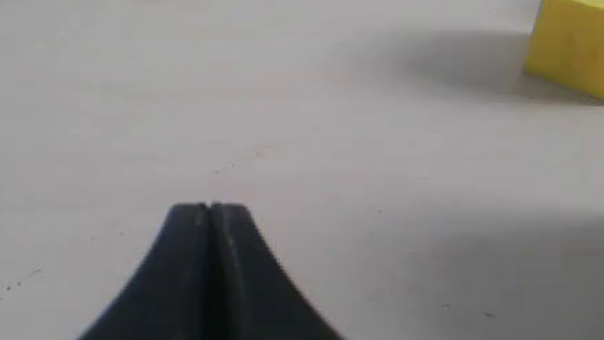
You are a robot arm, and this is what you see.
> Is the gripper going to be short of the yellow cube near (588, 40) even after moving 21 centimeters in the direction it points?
yes
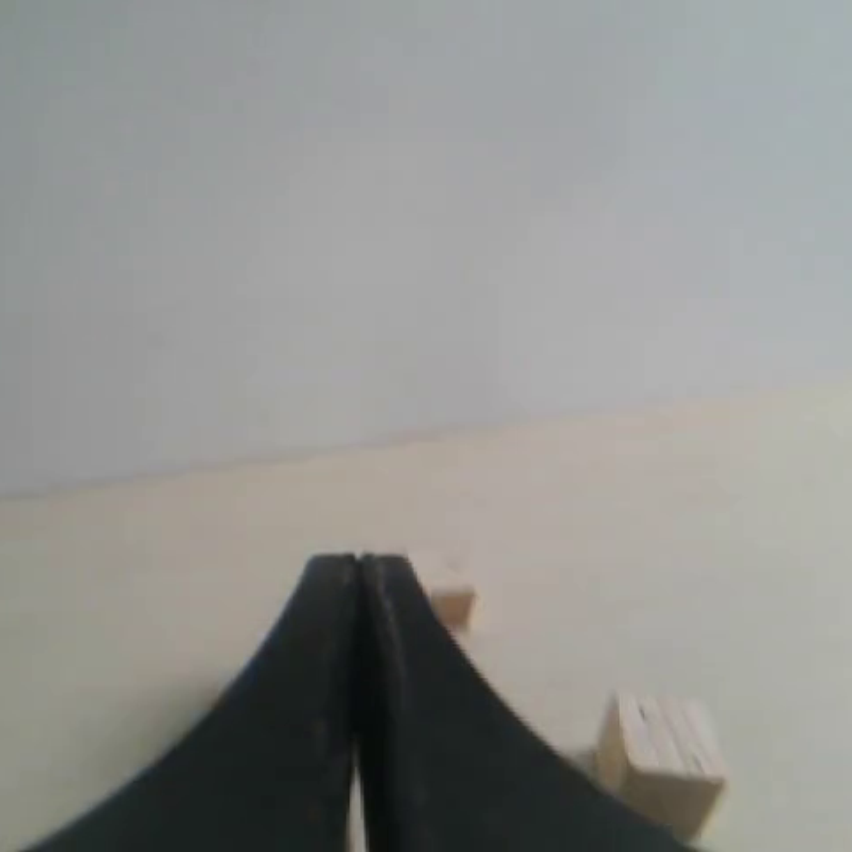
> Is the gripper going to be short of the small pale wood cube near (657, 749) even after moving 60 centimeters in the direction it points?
no
